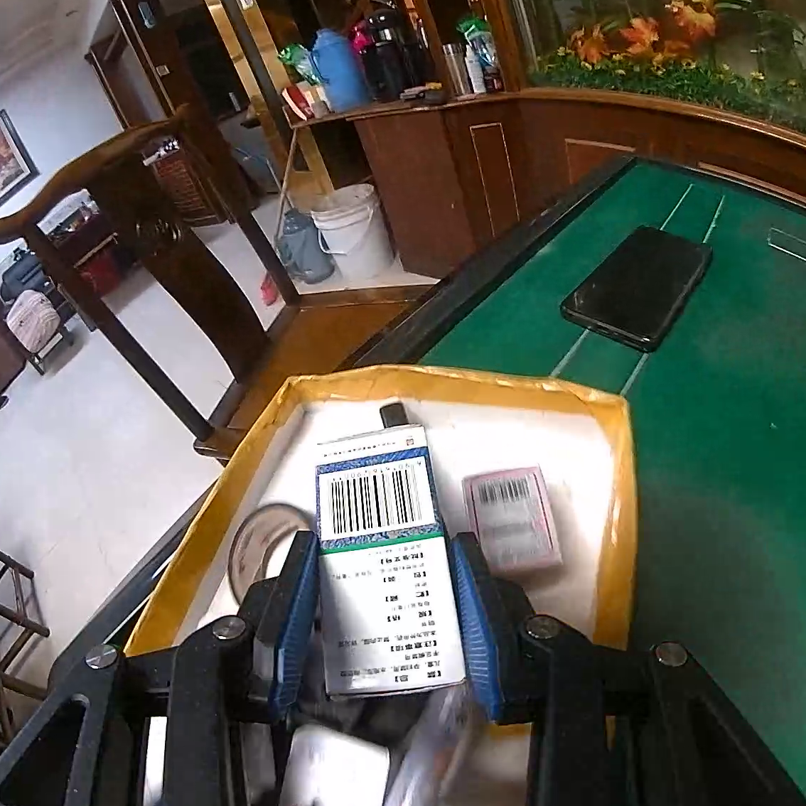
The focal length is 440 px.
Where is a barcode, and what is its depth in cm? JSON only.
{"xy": [496, 491], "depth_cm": 17.5}
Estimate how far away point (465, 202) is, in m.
1.307
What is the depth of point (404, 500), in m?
0.121
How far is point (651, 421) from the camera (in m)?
0.212
